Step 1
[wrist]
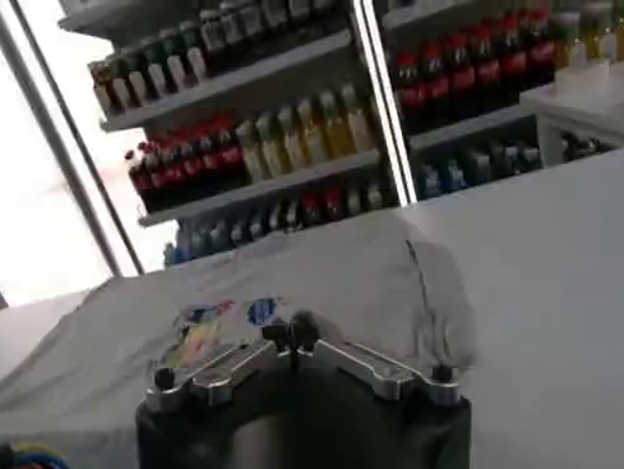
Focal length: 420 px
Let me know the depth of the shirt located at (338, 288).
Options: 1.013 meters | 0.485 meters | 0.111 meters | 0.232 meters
0.485 meters
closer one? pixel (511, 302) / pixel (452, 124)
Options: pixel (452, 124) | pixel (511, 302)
pixel (511, 302)
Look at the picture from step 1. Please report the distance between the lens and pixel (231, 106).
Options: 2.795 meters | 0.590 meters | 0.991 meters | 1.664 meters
1.664 meters
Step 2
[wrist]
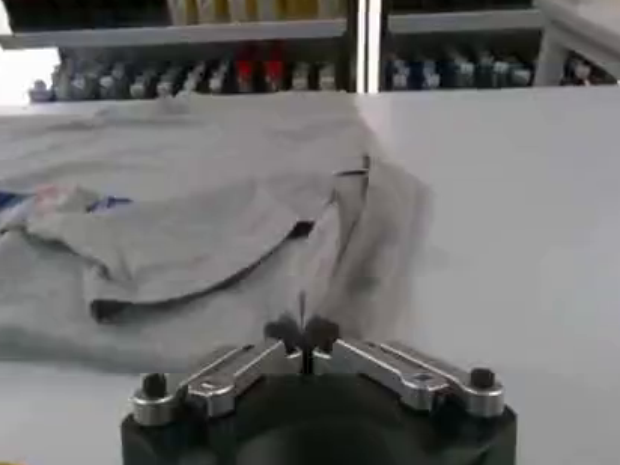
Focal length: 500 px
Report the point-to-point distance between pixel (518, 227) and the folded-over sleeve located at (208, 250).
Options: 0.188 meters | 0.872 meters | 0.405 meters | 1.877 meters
0.188 meters
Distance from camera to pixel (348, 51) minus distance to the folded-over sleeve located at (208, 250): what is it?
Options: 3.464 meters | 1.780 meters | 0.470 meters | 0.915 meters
0.915 meters
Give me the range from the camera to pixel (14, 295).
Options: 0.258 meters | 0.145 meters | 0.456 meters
0.258 meters
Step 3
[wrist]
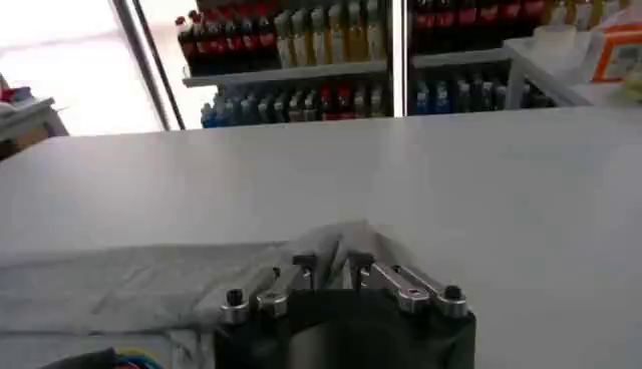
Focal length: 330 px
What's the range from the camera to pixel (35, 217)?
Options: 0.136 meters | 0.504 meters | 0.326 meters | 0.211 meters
0.504 meters
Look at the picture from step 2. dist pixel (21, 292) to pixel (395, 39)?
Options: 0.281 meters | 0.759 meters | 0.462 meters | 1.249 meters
1.249 meters
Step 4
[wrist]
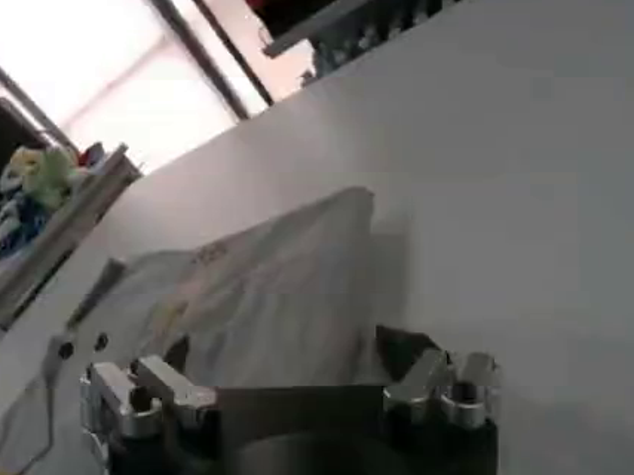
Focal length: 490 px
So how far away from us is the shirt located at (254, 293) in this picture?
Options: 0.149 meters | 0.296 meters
0.296 meters
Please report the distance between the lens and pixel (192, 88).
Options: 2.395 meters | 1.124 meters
2.395 meters
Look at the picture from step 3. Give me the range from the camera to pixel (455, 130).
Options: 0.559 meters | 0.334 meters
0.559 meters
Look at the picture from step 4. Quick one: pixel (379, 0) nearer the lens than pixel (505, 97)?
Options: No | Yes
No
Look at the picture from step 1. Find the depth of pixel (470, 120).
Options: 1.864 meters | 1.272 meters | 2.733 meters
1.272 meters
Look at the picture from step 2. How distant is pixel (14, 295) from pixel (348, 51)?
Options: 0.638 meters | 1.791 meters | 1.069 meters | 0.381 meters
1.069 meters
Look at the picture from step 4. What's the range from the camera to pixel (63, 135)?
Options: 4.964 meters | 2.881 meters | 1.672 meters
2.881 meters
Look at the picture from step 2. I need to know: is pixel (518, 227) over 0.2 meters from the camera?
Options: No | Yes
Yes
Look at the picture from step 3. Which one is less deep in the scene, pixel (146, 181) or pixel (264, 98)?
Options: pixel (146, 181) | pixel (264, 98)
pixel (146, 181)
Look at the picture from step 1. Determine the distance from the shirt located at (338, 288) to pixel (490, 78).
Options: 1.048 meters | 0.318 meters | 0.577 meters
1.048 meters
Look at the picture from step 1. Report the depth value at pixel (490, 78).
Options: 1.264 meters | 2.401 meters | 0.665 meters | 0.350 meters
1.264 meters
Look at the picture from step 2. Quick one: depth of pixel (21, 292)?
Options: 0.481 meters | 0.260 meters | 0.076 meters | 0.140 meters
0.260 meters
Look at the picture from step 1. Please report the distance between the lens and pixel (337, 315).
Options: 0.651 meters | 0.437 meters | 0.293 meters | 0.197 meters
0.437 meters
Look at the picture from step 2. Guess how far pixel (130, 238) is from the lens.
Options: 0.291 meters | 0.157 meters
0.291 meters
